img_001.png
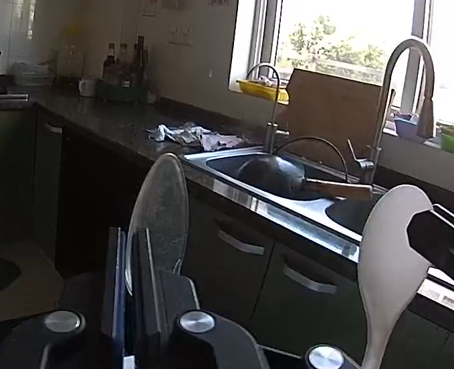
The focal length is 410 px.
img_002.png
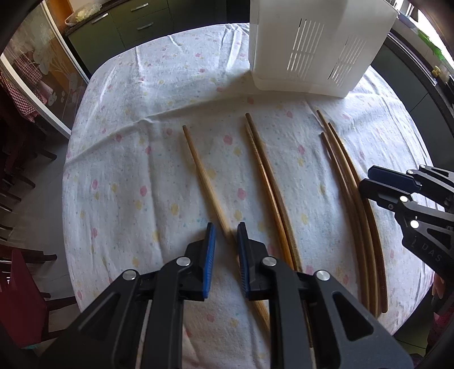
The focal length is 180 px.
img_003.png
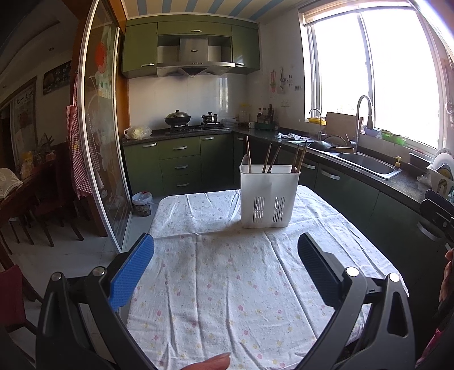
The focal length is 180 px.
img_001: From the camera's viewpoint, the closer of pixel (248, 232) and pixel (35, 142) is pixel (248, 232).
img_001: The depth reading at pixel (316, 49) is 1.5 m.
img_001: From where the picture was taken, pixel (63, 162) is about 1.5 m away.
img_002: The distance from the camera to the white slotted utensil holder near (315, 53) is 0.1 m.
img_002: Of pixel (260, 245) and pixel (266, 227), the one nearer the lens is pixel (260, 245).
